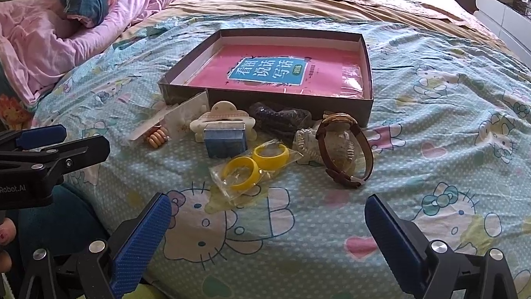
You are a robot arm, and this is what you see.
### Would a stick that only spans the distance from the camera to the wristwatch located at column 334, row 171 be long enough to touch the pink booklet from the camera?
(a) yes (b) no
b

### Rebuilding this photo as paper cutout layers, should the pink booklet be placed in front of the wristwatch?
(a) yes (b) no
b

